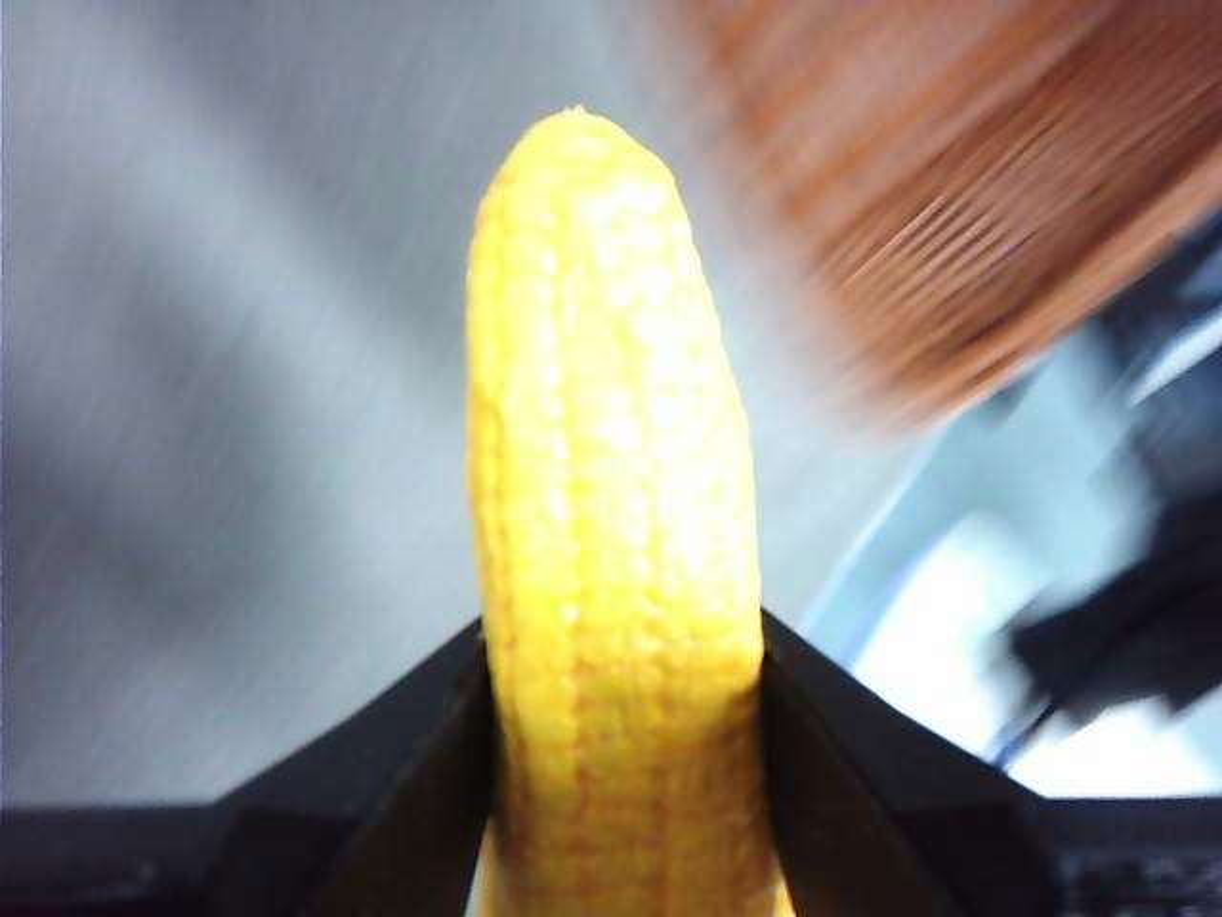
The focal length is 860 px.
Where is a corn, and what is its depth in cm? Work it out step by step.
Location: (608, 459)
Edges: (476, 519), (752, 509)
Size in pixels = √((752 - 476)² + (519 - 509)²) = 276 px
Actual size ≈ 3.4 cm
Distance from the camera = focal length × actual size / size in pixels = 860 × 3.4 / 276 = 10.6 cm
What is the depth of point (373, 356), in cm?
33.2
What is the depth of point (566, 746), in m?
0.102
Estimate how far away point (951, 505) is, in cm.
46.9
